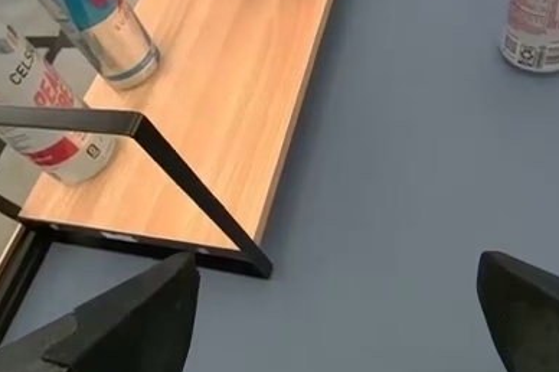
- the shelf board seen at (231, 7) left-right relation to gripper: Left
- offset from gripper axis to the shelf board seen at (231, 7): Left by 7 centimeters and up by 7 centimeters
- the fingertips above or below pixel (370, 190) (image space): Below
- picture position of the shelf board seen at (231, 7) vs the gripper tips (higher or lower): Higher
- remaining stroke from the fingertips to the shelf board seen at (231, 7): 37 centimeters
